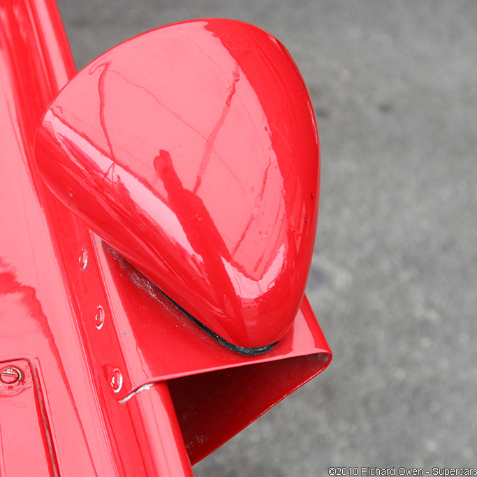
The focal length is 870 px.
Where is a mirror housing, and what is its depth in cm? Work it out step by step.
Location: (195, 171)
Opposite edges: (126, 42), (283, 334)
Span in pixels = sqrt((283 - 126)^2 + (334 - 42)^2) = 332 px
Actual span ≈ 17.5 cm
Distance = focal length * actual span / span in pixels = 870 * 17.5 / 332 = 45.9 cm
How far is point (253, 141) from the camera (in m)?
0.454
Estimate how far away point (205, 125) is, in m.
0.453
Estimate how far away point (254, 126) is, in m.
0.457
